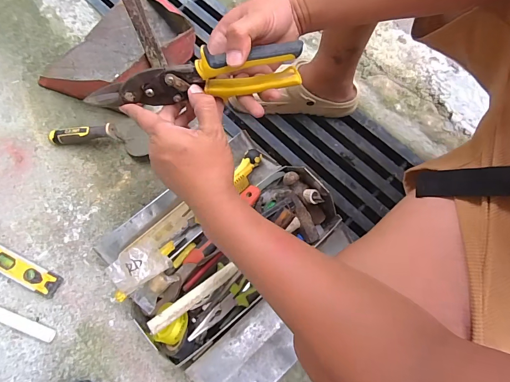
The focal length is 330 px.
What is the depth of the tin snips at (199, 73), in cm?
35.0
